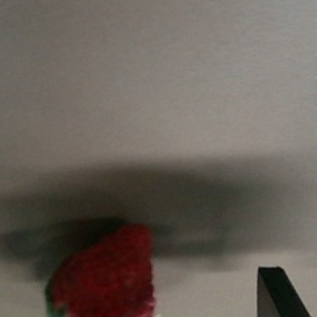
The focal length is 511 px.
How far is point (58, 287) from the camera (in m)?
0.148
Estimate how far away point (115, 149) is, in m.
0.146
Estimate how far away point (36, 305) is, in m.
0.176
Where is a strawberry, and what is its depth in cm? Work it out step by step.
Position in the image: (103, 291)
Endpoints: (47, 292), (154, 286)
Size in the image = √((154 - 47)² + (292 - 286)²) = 107 px
Actual size ≈ 3.2 cm
Distance = focal length · actual size / size in the image = 511 · 3.2 / 107 = 15.3 cm
